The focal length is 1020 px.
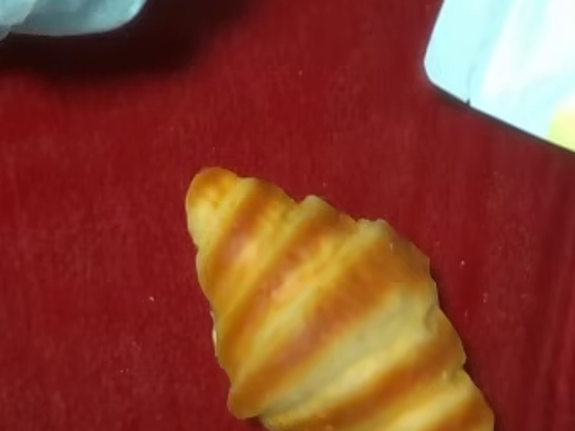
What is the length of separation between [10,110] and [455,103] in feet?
0.565

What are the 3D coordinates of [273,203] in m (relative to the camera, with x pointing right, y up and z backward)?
(-0.005, 0.004, -0.362)

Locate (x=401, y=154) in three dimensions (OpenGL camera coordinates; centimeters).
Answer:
(4.4, 2.4, -40.0)

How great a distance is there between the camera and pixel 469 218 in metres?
0.400

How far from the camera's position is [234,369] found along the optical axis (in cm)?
35.2

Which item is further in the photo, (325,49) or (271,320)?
(325,49)

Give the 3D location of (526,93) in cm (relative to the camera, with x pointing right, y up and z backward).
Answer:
(9.2, 4.7, -40.1)

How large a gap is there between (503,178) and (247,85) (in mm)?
105

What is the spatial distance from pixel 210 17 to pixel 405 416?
16.7 centimetres

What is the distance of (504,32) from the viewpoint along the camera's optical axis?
0.397 meters

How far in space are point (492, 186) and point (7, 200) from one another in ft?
0.607

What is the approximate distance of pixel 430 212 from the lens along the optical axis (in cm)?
39.8

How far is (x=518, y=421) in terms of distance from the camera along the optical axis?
39.1 centimetres

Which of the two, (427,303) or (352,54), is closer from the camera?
(427,303)

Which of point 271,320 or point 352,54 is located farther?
point 352,54

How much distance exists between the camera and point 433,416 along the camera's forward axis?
1.140ft

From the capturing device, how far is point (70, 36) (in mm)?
388

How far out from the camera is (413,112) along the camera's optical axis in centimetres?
40.3

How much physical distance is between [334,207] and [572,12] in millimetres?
119

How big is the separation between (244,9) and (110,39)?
0.054m

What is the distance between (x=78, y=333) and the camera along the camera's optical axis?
14.67 inches
